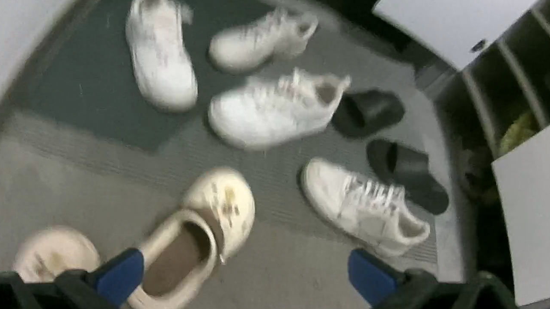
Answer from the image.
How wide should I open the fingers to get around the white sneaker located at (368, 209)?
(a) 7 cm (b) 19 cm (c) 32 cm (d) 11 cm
d

